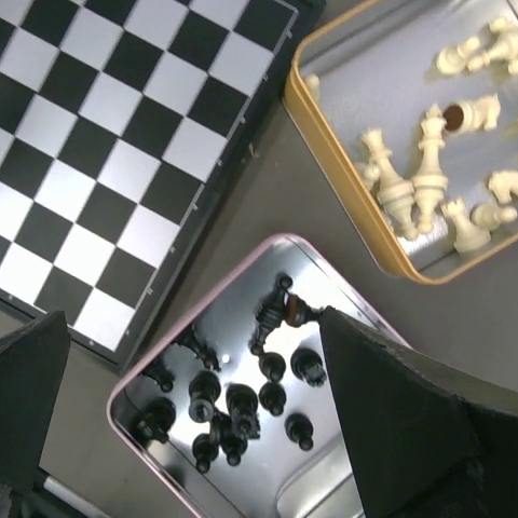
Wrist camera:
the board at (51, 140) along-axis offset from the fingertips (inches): 7.5
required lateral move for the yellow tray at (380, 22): right
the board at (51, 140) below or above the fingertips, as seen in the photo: above
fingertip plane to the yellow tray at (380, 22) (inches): 10.0
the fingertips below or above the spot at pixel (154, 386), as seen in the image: above
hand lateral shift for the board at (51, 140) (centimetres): 11.1 to the left
